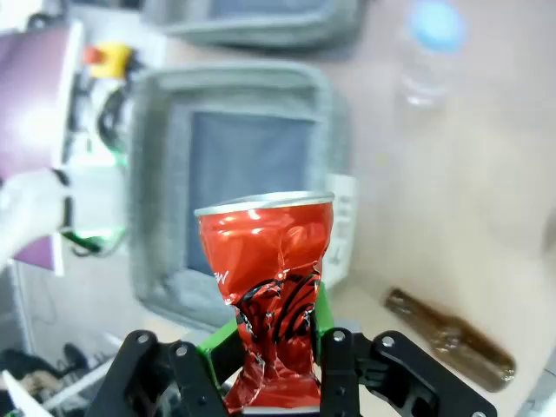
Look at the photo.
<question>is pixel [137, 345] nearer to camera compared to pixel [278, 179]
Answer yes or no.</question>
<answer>Yes</answer>
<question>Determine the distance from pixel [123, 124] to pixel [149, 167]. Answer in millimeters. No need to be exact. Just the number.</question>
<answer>293</answer>
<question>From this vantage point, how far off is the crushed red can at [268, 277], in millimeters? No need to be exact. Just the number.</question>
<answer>103</answer>
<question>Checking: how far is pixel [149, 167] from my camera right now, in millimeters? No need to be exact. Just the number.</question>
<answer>366</answer>
